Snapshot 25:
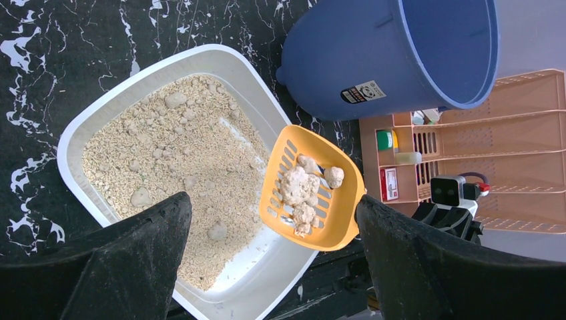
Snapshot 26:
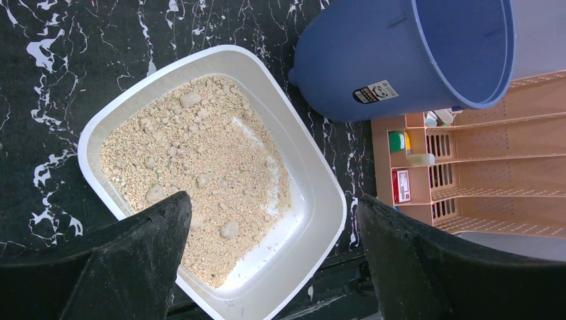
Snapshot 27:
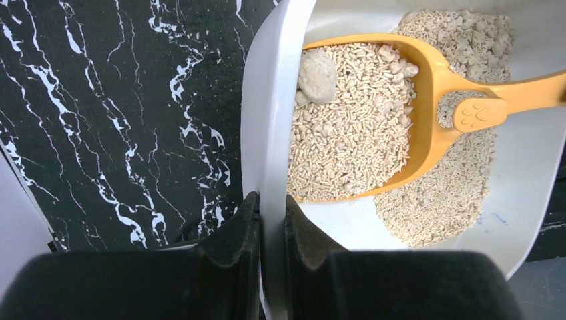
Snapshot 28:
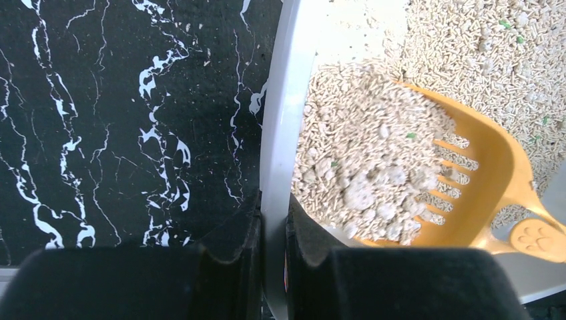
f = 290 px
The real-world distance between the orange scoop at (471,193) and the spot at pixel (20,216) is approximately 43 centimeters.
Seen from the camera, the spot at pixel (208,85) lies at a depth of 28 centimeters.
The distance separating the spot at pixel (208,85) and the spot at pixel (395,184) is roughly 19 centimeters.
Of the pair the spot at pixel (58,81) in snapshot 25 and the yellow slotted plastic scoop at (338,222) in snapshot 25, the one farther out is the spot at pixel (58,81) in snapshot 25.
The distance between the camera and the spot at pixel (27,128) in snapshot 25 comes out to 34 centimeters.
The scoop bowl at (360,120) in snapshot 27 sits 23 centimeters from the camera.
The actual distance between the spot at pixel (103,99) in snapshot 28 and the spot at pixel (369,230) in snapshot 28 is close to 27 centimeters.
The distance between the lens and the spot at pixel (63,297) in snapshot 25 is 6 centimeters.
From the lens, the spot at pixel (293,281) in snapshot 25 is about 44 centimeters away.
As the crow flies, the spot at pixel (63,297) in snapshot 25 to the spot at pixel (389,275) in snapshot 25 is 10 centimeters.
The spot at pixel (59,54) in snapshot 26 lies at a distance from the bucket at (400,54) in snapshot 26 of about 42 centimeters.
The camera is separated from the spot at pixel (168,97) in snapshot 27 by 35 centimeters.
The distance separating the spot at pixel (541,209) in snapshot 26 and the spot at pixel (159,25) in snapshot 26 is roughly 85 centimeters.
